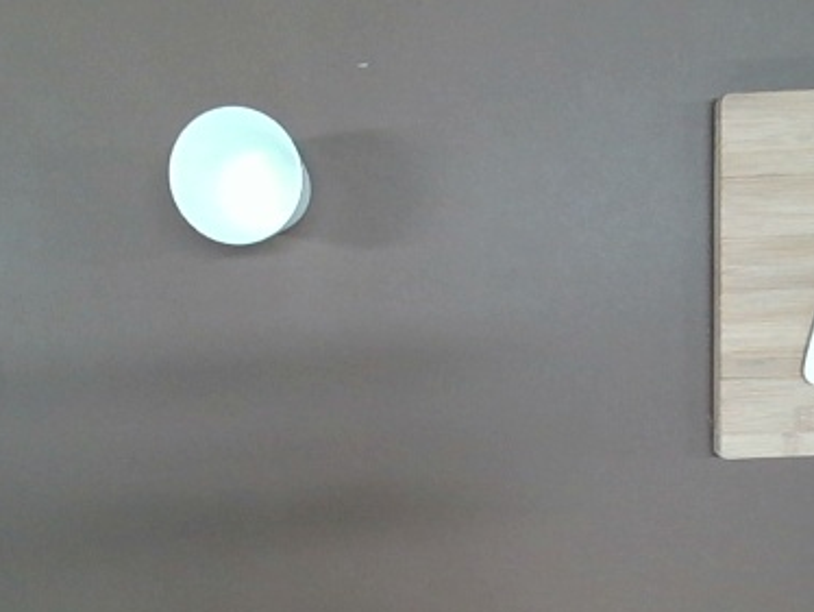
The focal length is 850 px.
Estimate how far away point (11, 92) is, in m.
0.551
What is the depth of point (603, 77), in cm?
54.3
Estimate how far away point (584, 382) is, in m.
0.578
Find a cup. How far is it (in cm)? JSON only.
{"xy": [240, 181], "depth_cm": 50.2}
